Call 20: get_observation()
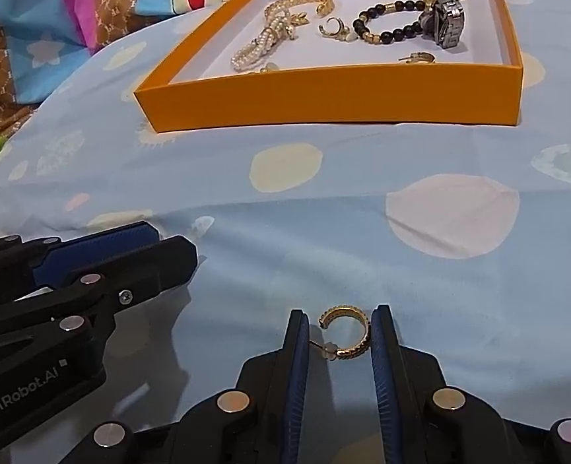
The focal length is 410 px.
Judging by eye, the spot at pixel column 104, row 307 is 0.108 metres from the camera.
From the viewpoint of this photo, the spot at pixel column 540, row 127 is 0.153 metres away.
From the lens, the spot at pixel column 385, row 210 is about 0.151 metres away.
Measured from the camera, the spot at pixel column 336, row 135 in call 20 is 0.187 metres away.
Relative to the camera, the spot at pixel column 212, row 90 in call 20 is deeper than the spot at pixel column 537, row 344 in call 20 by 0.100 metres.
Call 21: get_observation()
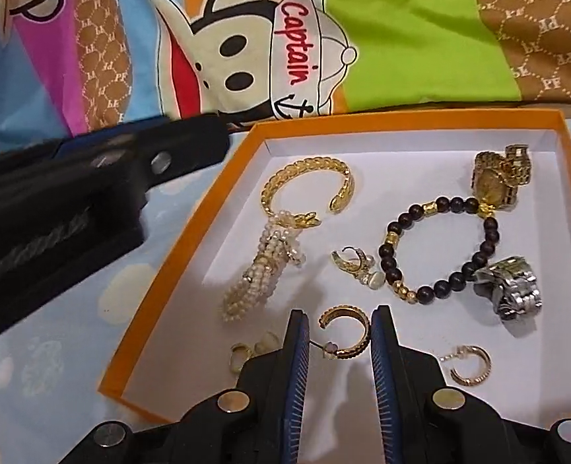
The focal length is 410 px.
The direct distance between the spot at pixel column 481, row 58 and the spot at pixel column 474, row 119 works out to 0.127 metres.
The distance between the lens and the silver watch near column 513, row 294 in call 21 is 0.131 metres.
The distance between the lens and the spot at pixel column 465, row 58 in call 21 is 0.305 metres.
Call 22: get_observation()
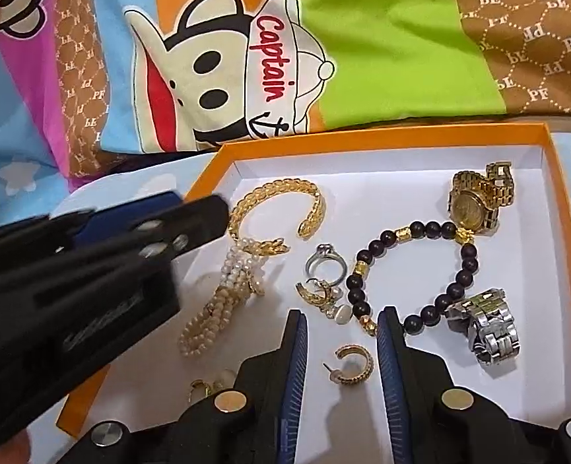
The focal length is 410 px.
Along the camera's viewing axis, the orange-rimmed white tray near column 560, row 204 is 0.153 metres out.
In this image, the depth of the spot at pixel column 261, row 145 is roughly 0.264 metres.
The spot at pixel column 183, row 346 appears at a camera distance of 0.196 metres.
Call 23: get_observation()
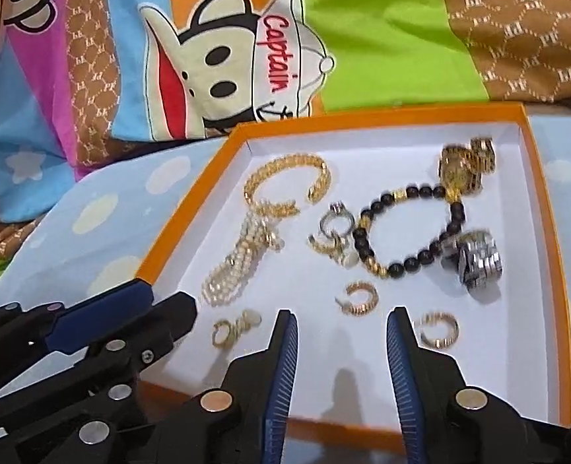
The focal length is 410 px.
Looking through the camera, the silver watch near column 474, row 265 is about 0.152 metres away.
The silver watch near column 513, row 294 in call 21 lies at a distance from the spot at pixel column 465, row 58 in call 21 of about 0.256 metres.
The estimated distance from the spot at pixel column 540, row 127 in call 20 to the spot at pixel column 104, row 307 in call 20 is 0.184 metres.
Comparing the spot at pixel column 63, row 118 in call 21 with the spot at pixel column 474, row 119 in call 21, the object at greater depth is the spot at pixel column 63, row 118 in call 21.
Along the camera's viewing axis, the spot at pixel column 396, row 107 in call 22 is 0.311 metres out.
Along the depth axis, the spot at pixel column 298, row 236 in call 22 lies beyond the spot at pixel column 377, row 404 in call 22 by 0.081 metres.
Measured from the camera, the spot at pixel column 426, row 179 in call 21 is 0.229 metres away.
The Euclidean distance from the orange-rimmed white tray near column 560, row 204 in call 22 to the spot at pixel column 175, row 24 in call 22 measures 0.355 metres.
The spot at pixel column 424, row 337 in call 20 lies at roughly 0.117 metres from the camera.
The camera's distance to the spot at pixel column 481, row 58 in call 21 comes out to 0.299 metres.
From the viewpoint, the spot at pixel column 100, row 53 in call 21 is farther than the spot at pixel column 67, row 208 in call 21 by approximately 0.405 metres.
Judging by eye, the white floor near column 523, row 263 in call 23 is 0.171 metres from the camera.
